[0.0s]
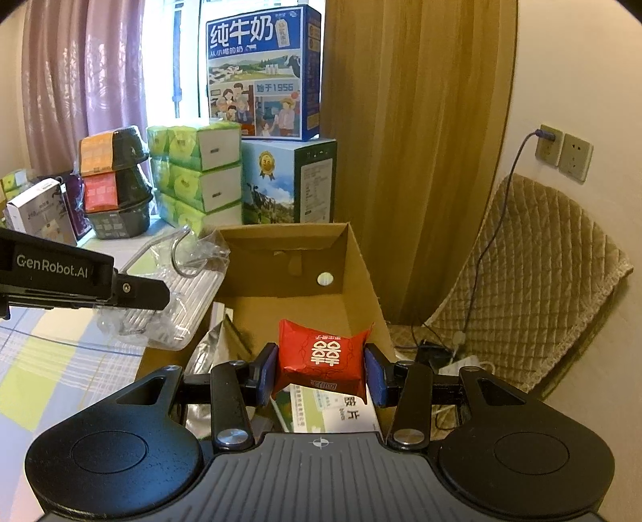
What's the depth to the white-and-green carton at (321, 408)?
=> About 10 in.
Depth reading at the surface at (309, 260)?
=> About 18 in.
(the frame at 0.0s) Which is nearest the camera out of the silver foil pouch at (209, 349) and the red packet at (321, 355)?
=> The red packet.
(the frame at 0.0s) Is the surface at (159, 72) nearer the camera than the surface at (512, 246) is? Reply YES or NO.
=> NO.
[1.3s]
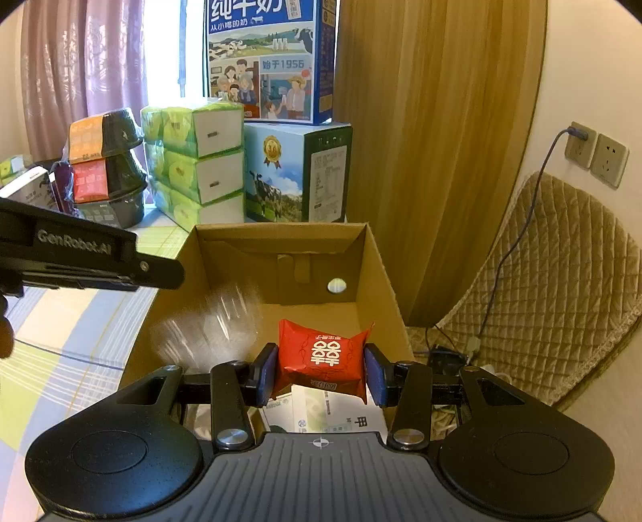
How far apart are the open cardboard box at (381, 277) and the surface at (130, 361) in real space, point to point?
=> About 9 in.
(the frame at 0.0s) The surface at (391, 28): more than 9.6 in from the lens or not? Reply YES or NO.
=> YES.
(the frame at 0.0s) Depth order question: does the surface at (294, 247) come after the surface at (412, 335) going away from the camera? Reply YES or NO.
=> NO.
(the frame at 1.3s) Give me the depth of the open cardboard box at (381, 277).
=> About 11 in.
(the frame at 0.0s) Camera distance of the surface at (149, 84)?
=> About 44 in.
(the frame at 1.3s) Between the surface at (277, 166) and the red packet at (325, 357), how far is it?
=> About 17 in.
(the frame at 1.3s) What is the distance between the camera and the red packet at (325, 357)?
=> About 5 in.
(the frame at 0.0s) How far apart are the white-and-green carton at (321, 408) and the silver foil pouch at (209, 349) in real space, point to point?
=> About 5 in.
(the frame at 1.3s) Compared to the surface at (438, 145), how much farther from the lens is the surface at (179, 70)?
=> About 25 in.
